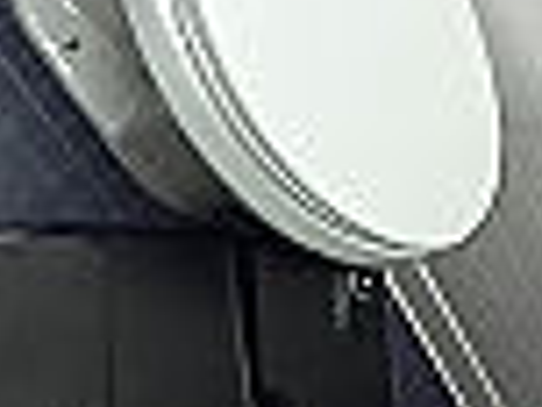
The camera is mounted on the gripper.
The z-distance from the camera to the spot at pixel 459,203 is 736 millimeters.
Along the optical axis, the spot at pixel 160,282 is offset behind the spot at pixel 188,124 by 154 millimeters.
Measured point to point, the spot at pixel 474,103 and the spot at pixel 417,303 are 622 millimeters apart.
